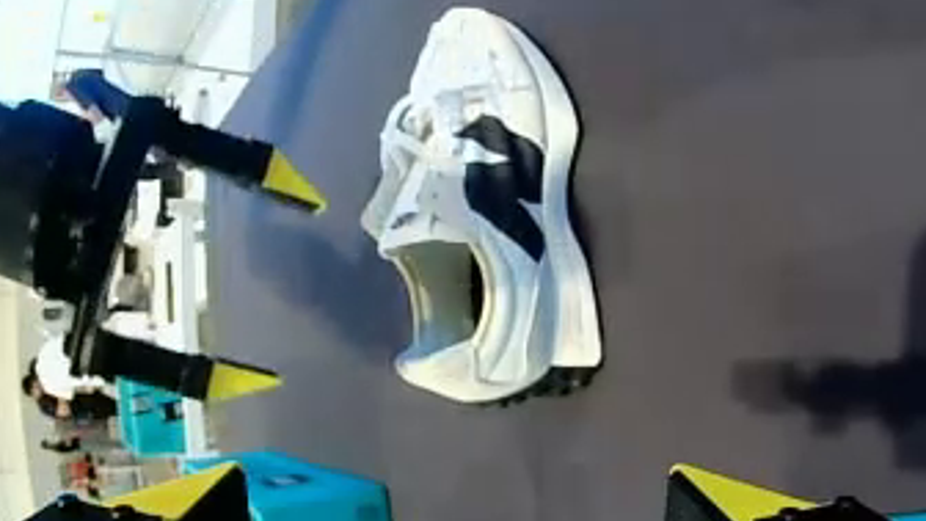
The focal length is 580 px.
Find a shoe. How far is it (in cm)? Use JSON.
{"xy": [472, 216], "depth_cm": 33.9}
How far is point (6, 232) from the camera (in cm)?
17.5
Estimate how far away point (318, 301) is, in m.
0.691
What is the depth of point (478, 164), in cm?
35.7
